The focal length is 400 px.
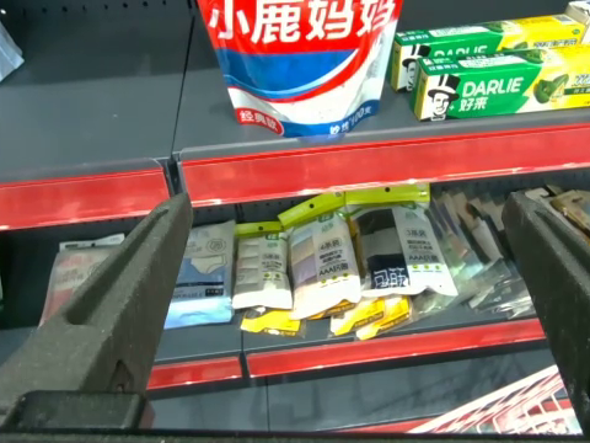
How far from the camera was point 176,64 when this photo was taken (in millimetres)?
446

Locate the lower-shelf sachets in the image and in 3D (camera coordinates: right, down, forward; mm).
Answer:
(341,266), at (75, 74, 665)

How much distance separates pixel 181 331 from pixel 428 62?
56.1 cm

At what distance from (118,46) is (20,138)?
0.180m

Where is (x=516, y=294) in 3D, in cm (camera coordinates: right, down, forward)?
(40.3, 13.3, 72.3)

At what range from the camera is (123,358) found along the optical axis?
0.278 feet

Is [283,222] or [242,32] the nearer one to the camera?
[242,32]

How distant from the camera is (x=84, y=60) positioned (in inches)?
18.02

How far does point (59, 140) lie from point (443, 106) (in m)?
0.325

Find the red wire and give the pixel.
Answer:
[538, 412]

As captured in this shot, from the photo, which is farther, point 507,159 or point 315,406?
point 315,406

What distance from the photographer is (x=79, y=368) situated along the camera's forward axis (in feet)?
0.236

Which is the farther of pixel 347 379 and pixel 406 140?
pixel 347 379

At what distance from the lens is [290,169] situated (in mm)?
328

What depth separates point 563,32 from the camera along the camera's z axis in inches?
14.65

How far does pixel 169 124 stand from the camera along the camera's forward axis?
363 millimetres

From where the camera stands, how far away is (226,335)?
68.0 centimetres

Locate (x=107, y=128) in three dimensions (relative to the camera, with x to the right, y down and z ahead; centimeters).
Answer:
(-16.3, -8.1, 36.4)

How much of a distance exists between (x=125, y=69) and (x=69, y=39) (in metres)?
0.113
